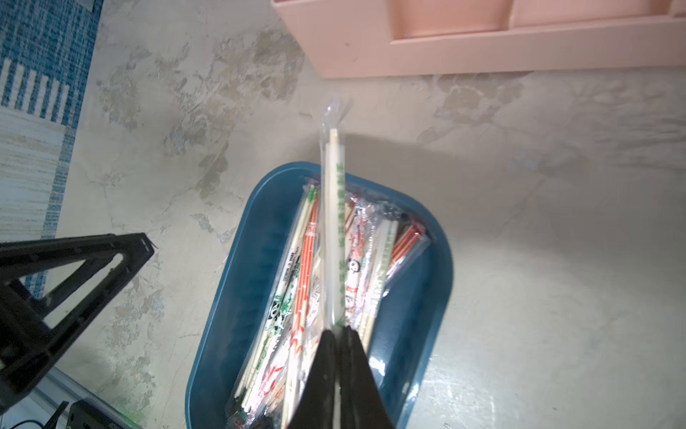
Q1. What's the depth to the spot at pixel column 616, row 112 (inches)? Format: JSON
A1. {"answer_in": 7.1}

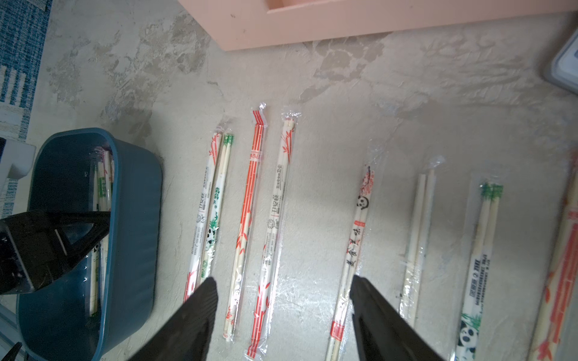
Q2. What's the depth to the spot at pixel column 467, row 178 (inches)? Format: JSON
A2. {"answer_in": 6.7}

